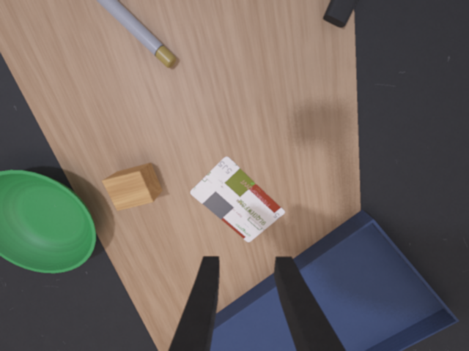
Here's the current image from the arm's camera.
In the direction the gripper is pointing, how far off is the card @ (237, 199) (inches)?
Still 3.8 inches.
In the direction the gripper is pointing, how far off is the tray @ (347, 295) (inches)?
Still 3.6 inches.
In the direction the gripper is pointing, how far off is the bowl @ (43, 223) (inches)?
Still 3.8 inches.
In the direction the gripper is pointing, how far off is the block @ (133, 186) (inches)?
Still 2.9 inches.
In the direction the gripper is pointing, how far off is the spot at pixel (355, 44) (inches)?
Still 3.9 inches.
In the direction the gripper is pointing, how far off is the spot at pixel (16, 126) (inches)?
Still 4.0 inches.
